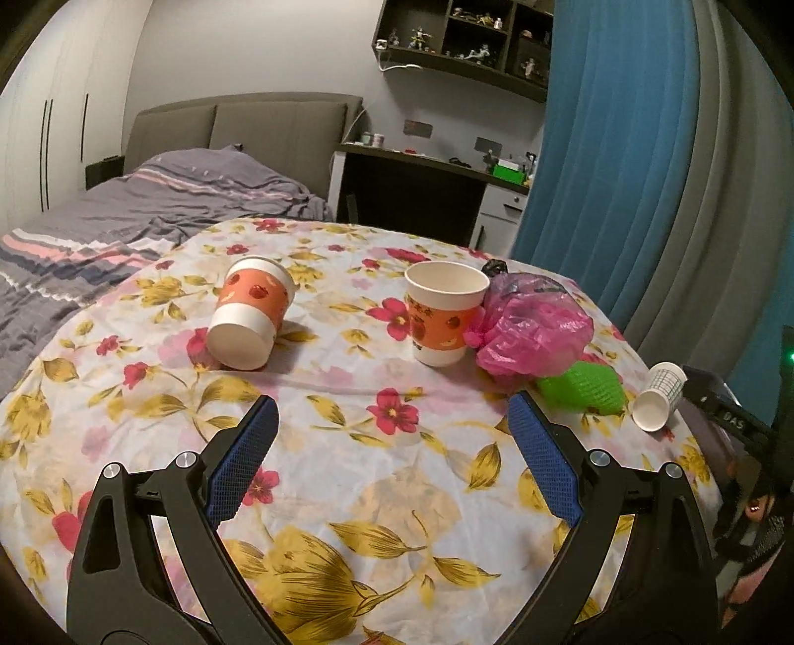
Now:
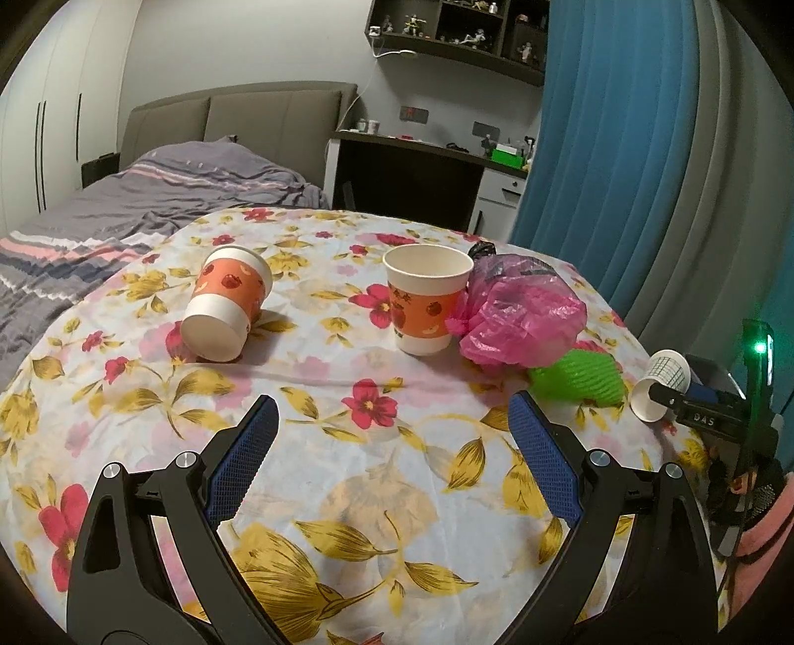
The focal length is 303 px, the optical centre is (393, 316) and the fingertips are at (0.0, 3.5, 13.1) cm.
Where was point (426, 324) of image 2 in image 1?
[445, 336]
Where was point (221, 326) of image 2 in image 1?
[250, 335]
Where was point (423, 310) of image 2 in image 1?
[443, 324]
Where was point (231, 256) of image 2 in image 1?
[256, 267]
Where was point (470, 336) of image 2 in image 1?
[487, 348]
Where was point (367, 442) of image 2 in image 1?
[393, 447]
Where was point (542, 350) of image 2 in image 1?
[553, 361]
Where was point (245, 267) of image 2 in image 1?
[271, 278]
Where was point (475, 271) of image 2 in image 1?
[491, 288]
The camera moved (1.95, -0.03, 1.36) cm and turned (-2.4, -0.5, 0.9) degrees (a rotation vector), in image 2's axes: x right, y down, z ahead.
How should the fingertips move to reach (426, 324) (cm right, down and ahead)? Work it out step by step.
In image 1: (445, 336)
Lens distortion: small
Without the rotation = (445, 336) rotated by (2.4, 0.5, -0.9) degrees = (448, 322)
Disparity in x = 448 - 426 = 22 px
Pixels from centre = 448 - 393 = 55 px
Depth = (focal length × move right - pixels from centre × move ahead) / disparity = (303 × 1.95 - 55 × 1.36) / 22 = (590.85 - 74.8) / 22 = 516.05 / 22 = 23.5 cm
Right of the camera = (x - centre x) × depth / focal length = (426 - 393) × 23.5 / 303 = 2.6 cm
Down from the camera = (y - centre y) × depth / focal length = (324 - 316) × 23.5 / 303 = 0.6 cm
From the fingertips = (right, down, depth) - fingertips = (2.6, 0.6, 23.5) - (0.0, 3.5, 13.1) = (2.6, -2.9, 10.4) cm
Would the fingertips close on that exact spot? no
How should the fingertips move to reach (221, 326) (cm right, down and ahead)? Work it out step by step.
In image 1: (250, 335)
Lens distortion: too large to triangulate
Estimated depth ≈ 18.8 cm
Right of the camera ≈ -12.1 cm
Down from the camera ≈ 0.7 cm
From the fingertips = (right, down, depth) - fingertips = (-12.1, 0.7, 18.8) - (0.0, 3.5, 13.1) = (-12.1, -2.8, 5.7) cm
Would the fingertips close on that exact spot? no
